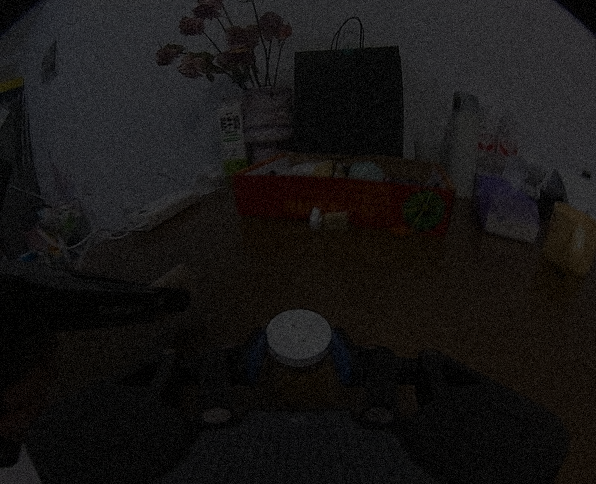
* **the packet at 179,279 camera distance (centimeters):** 21.1
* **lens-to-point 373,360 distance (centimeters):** 8.7
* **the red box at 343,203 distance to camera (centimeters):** 37.2
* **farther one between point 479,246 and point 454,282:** point 479,246
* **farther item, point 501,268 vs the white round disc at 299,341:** point 501,268
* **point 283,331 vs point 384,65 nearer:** point 283,331
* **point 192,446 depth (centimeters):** 4.4
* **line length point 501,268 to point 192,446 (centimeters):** 35.6
